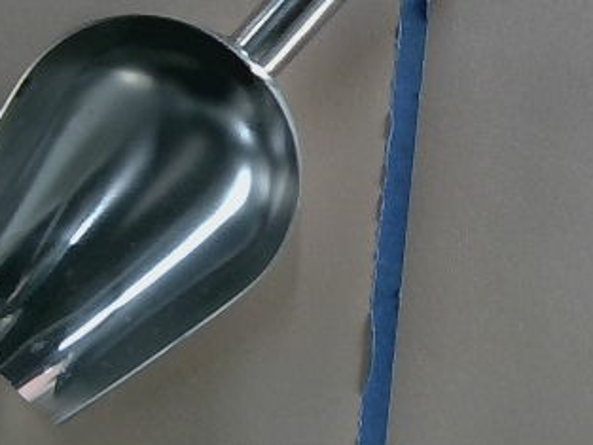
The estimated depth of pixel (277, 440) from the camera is 12.5 in.
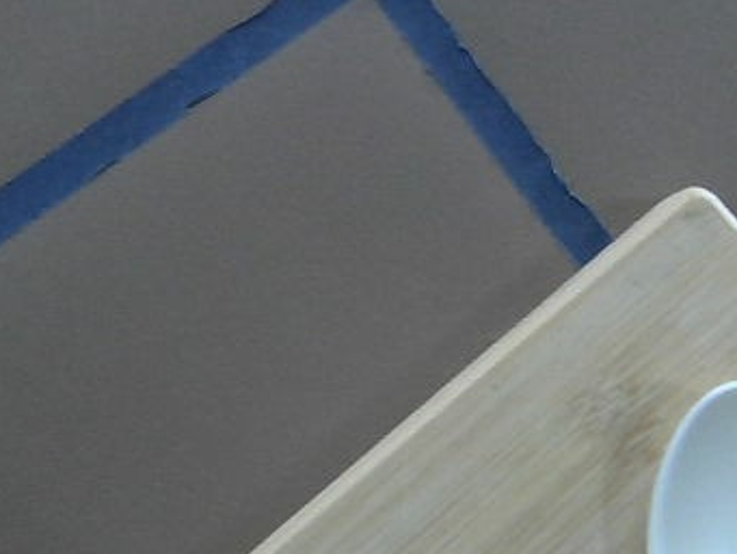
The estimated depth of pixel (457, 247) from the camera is 8.2 in.
